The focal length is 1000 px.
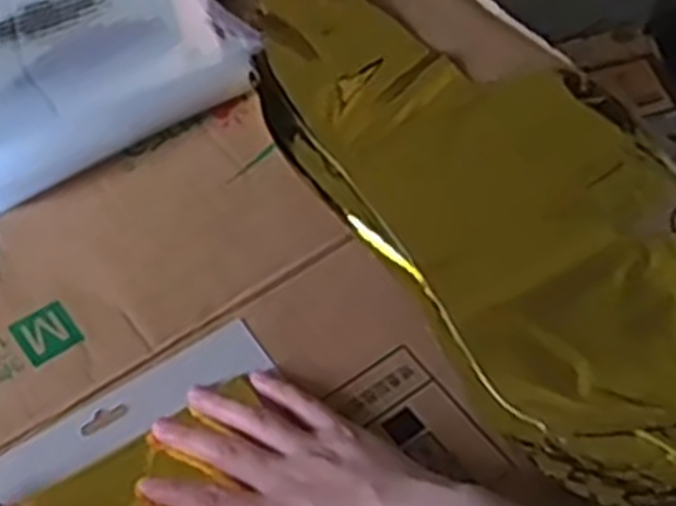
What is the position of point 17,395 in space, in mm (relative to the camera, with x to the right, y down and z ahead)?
(-180, 81, 552)

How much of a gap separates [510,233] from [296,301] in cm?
14.6

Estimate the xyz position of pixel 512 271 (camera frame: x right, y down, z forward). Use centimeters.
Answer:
(10.6, 1.1, 63.7)

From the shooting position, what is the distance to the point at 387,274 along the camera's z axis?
0.626 m

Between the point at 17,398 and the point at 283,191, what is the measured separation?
0.215m

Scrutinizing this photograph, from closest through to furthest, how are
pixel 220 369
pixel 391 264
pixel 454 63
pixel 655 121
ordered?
pixel 220 369 → pixel 391 264 → pixel 454 63 → pixel 655 121

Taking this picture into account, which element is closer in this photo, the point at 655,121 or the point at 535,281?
the point at 535,281

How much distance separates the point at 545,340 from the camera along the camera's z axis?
611mm

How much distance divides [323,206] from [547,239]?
143mm

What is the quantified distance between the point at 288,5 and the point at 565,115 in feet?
0.701

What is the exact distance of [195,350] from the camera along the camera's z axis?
572 mm

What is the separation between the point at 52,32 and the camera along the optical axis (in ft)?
2.289

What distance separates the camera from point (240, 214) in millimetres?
640

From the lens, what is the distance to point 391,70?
28.64 inches

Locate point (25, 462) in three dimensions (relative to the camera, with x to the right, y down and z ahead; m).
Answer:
(-0.166, 0.112, 0.524)

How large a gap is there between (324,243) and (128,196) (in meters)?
0.131

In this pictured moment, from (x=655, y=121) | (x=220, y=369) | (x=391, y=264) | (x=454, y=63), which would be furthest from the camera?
(x=655, y=121)

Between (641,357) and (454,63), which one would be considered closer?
(641,357)

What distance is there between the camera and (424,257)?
0.629 m

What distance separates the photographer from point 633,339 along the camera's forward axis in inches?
24.50

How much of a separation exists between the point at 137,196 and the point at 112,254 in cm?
4.8

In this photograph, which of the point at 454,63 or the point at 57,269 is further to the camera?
the point at 454,63

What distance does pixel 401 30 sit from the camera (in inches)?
29.37
